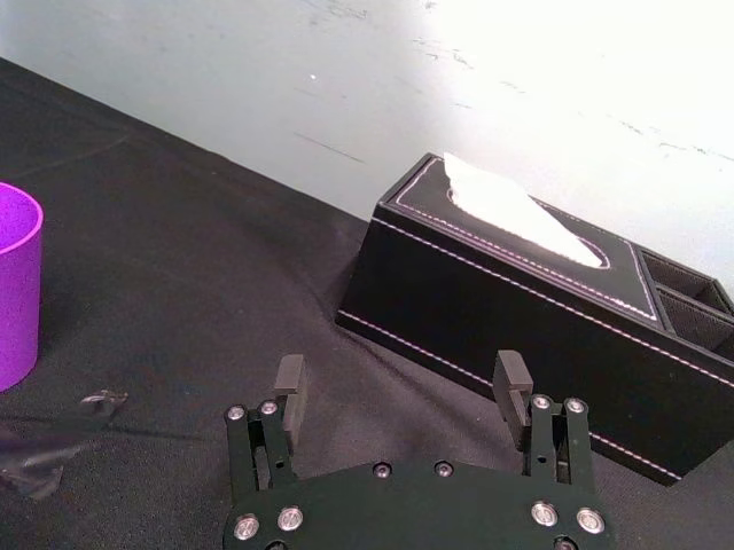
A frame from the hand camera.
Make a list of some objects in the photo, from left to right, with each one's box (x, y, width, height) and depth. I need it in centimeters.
1. purple plastic cup: [0, 182, 44, 209], 19.6 cm
2. black leather tissue box: [336, 155, 398, 330], 24.1 cm
3. white tissue: [444, 154, 158, 114], 28.8 cm

